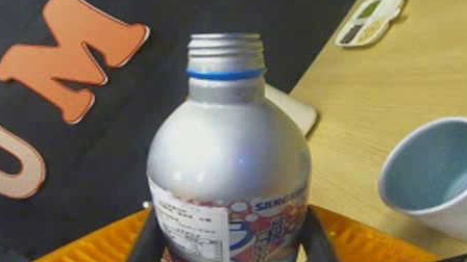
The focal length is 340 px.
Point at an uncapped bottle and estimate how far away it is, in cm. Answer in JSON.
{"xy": [228, 175], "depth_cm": 10.2}
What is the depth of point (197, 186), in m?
0.104
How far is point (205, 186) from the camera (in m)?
0.103
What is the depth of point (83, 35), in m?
0.804
